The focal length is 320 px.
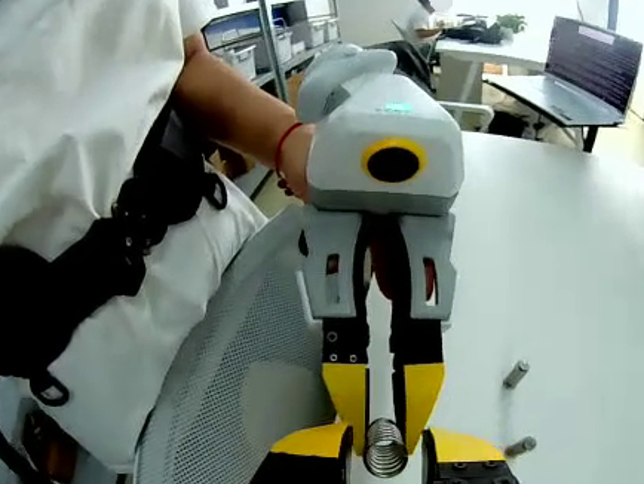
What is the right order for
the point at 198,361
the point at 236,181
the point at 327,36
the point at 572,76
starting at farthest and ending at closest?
the point at 327,36 → the point at 236,181 → the point at 572,76 → the point at 198,361

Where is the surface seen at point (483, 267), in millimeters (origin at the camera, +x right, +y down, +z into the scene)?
(227, 34, 404)

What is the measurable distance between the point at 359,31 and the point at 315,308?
366.5 centimetres

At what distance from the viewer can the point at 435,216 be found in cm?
16.5

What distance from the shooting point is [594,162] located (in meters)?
0.543

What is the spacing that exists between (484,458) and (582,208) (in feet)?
1.953

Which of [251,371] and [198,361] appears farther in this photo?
[251,371]

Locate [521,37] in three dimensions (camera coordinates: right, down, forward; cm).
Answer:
(176.6, -208.4, 212.6)

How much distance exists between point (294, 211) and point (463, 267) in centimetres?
24.5

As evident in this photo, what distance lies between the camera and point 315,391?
346 millimetres

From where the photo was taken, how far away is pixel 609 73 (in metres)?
0.476

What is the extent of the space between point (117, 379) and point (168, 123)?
0.191m

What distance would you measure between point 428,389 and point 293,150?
0.176m

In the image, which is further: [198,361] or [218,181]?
[218,181]

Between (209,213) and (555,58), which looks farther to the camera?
(555,58)

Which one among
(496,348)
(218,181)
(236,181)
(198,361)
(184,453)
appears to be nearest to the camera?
(184,453)

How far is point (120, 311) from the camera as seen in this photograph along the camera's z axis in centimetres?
16.7

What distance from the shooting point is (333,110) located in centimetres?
13.8

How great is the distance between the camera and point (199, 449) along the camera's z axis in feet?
0.742

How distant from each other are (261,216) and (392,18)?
342.8 centimetres

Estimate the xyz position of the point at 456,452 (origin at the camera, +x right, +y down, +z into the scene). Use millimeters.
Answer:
(38, 63, 73)

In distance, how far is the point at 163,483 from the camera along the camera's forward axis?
17.5 cm

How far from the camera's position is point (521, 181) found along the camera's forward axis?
524mm
